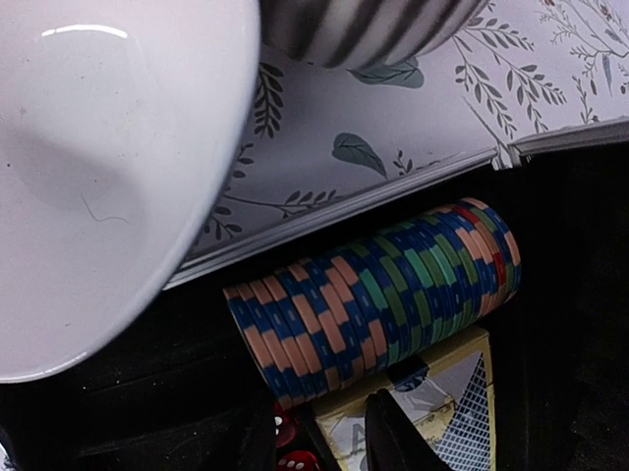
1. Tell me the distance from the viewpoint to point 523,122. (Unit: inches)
Approximately 5.3 in
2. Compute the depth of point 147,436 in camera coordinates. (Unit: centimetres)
Approximately 10.0 cm
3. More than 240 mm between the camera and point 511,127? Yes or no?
No
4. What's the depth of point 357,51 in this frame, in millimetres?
Approximately 79 mm
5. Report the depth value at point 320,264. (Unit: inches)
Approximately 3.7 in
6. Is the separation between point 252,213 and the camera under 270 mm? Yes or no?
Yes
